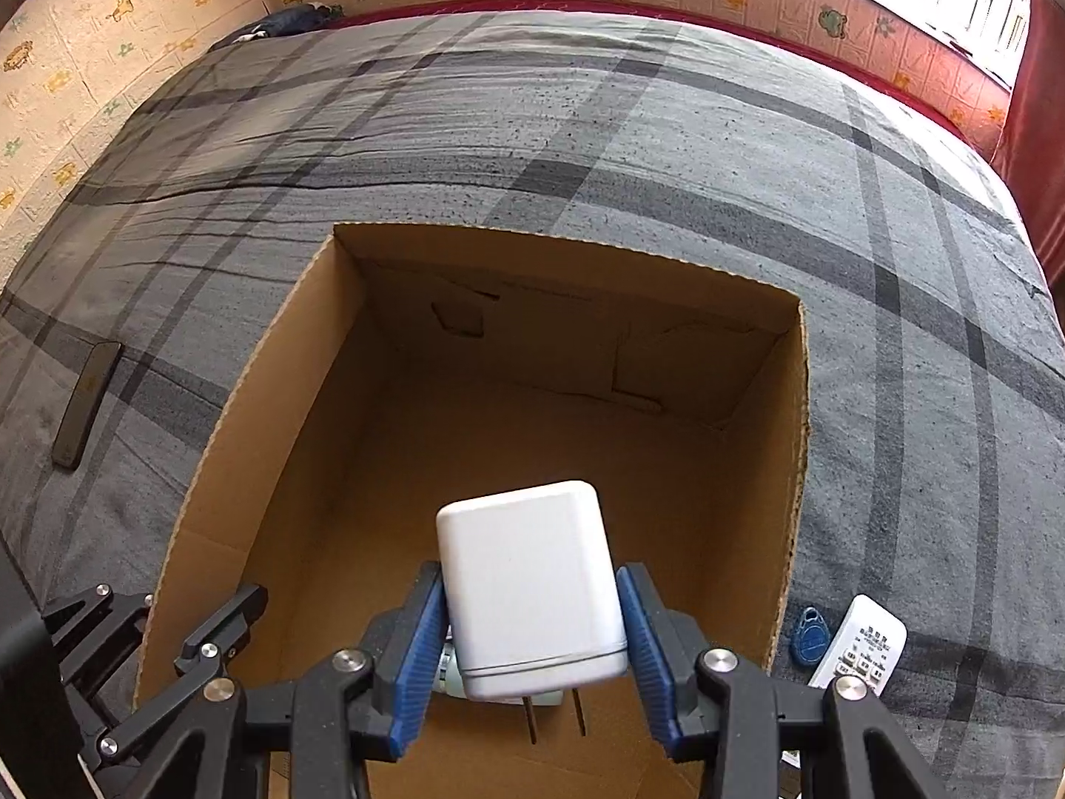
Operator: The grey checked bed cover or the white remote at 867,646: which one is nearer the camera? Use a full sentence.
Robot: Between the grey checked bed cover and the white remote at 867,646, the lens is nearest to the white remote.
Operator: Would you mind estimating how wide the large white charger is? Use a full sentence.
Robot: The real-world width of the large white charger is close to 4.0 centimetres.
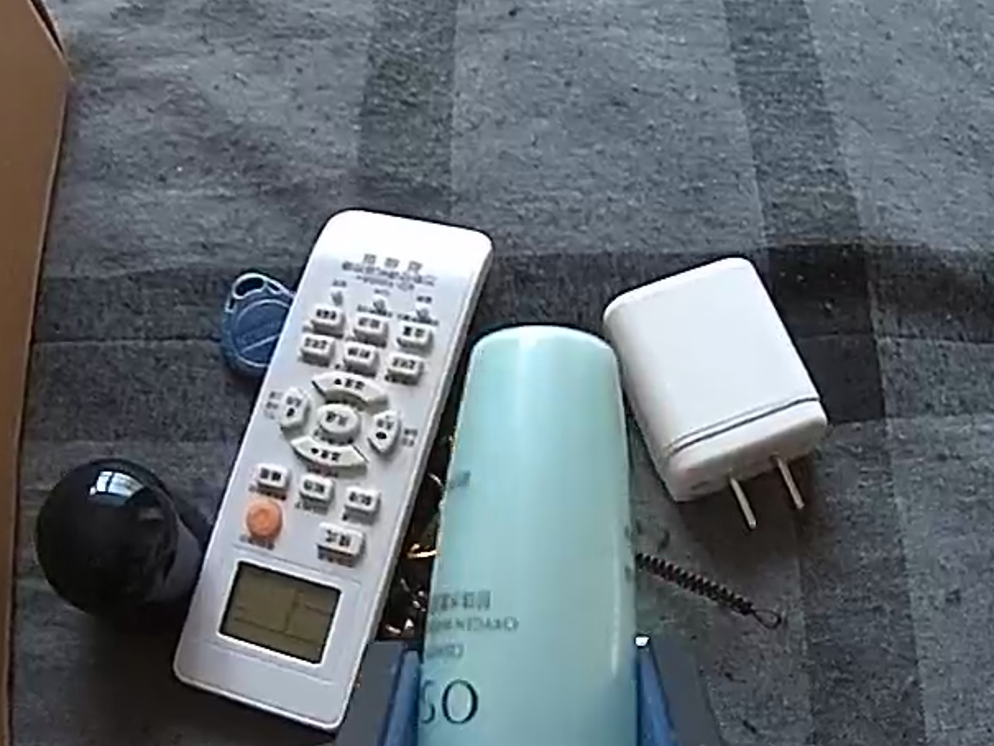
Operator: The small white charger or the light blue bottle: which one is nearer the camera? Use a full sentence.
Robot: Between the small white charger and the light blue bottle, the lens is nearest to the light blue bottle.
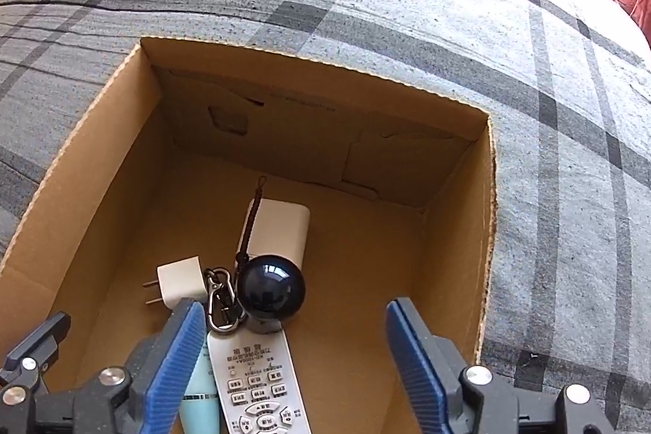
Operator: The black ball or the cardboard box: which one is nearer the camera? Use a full sentence.
Robot: Between the black ball and the cardboard box, the lens is nearest to the black ball.
